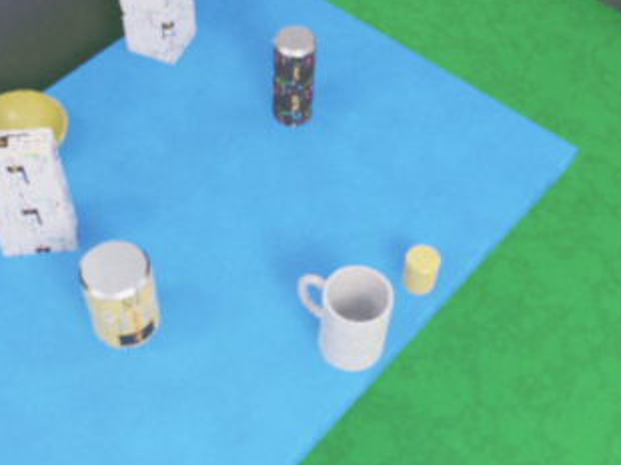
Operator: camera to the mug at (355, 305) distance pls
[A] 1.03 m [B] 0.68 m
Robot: A
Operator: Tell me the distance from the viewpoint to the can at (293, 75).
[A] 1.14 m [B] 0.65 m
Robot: A
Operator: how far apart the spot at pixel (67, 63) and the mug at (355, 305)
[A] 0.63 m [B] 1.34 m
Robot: A
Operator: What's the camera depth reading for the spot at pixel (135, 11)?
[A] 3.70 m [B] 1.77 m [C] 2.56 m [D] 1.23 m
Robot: D
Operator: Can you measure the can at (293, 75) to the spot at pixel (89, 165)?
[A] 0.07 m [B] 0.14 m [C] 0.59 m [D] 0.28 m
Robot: D
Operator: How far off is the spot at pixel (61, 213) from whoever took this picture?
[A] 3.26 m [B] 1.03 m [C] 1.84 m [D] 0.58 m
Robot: B
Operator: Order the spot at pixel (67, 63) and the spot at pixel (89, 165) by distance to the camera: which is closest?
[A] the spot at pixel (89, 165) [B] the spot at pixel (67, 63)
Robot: A
